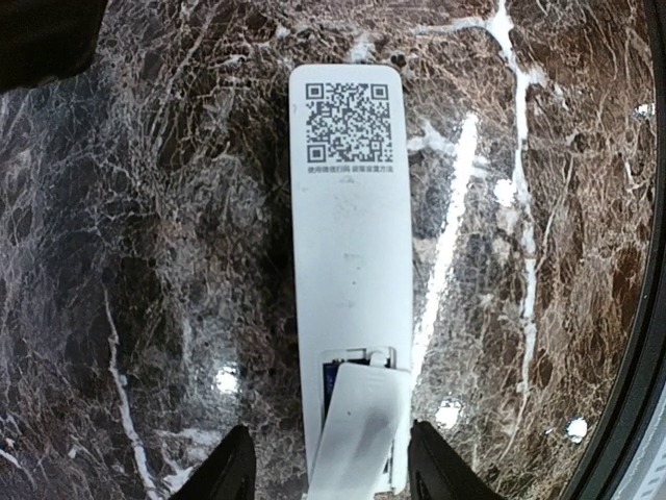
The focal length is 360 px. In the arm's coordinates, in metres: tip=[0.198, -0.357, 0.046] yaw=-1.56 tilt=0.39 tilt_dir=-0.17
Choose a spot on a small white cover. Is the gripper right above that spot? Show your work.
Small white cover: at (359, 432)
Spot straight below the gripper: (329, 422)
Offset right in the picture ~ 0.010 m
Offset up in the picture ~ -0.004 m
Picture right, in the arm's axes = (cos(yaw), sin(yaw)) = (cos(-1.56), sin(-1.56)) = (0.011, -1.000)
Picture up, in the arm's axes = (-sin(yaw), cos(yaw)) = (1.000, 0.011)
Move = offset right * picture right + offset up * picture up = 0.010 * (0.011, -1.000) + (-0.004) * (1.000, 0.011) = (-0.004, -0.010) m
Goal = tip + move = (0.198, -0.357) + (-0.004, -0.010) = (0.194, -0.367) m
Distance to move = sqrt((-0.004)**2 + (-0.010)**2) = 0.011 m
Lined up (within 0.02 m)? 0.011 < 0.02, so yes
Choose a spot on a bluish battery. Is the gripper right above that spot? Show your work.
Bluish battery: at (329, 380)
Spot straight below the gripper: (329, 422)
Offset right in the picture ~ 0.000 m
Offset up in the picture ~ 0.014 m
Picture right, in the arm's axes = (cos(yaw), sin(yaw)) = (cos(-1.56), sin(-1.56)) = (0.011, -1.000)
Picture up, in the arm's axes = (-sin(yaw), cos(yaw)) = (1.000, 0.011)
Move = offset right * picture right + offset up * picture up = 0.000 * (0.011, -1.000) + 0.014 * (1.000, 0.011) = (0.014, 0.000) m
Goal = tip + move = (0.198, -0.357) + (0.014, 0.000) = (0.212, -0.357) m
Distance to move = sqrt(0.014**2 + 0.000**2) = 0.014 m
Lined up (within 0.02 m)? 0.014 < 0.02, so yes
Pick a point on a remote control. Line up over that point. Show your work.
Remote control: at (349, 240)
Spot straight below the gripper: (329, 422)
Offset right in the picture ~ 0.007 m
Offset up in the picture ~ 0.057 m
Picture right, in the arm's axes = (cos(yaw), sin(yaw)) = (cos(-1.56), sin(-1.56)) = (0.011, -1.000)
Picture up, in the arm's axes = (-sin(yaw), cos(yaw)) = (1.000, 0.011)
Move = offset right * picture right + offset up * picture up = 0.007 * (0.011, -1.000) + 0.057 * (1.000, 0.011) = (0.057, -0.006) m
Goal = tip + move = (0.198, -0.357) + (0.057, -0.006) = (0.255, -0.363) m
Distance to move = sqrt(0.057**2 + (-0.006)**2) = 0.057 m
Already lined up (within 0.02 m)? 0.057 >= 0.02, so no
